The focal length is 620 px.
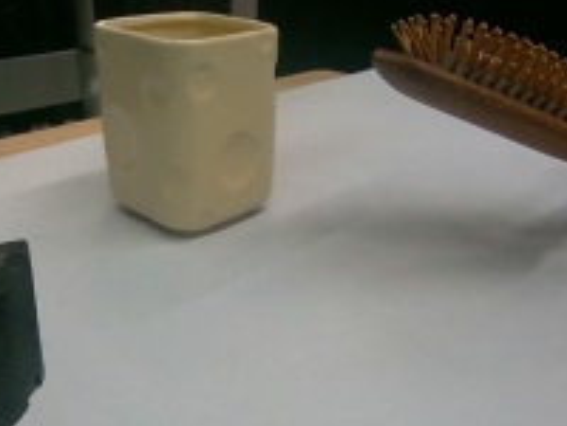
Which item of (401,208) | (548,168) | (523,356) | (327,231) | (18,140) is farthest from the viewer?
(18,140)

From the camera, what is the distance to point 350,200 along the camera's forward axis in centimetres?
41.3

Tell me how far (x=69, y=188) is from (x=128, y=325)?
16.5cm

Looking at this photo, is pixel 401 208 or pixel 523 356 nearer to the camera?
pixel 523 356

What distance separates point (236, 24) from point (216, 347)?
0.199 meters

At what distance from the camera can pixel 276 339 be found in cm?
27.3

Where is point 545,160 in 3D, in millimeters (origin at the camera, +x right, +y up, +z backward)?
(212, 42, -500)

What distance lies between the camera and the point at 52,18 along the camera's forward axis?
194.8cm

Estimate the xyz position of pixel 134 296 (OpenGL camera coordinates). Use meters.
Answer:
(-0.073, -0.041, -0.299)

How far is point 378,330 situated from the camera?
282mm

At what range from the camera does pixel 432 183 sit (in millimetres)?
446

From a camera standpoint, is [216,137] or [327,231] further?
[327,231]

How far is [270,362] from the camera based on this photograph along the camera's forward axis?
258mm

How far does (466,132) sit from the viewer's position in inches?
21.97

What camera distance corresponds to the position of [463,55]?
0.307 metres

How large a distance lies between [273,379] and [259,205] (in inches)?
5.98

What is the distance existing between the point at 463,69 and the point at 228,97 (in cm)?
12.1
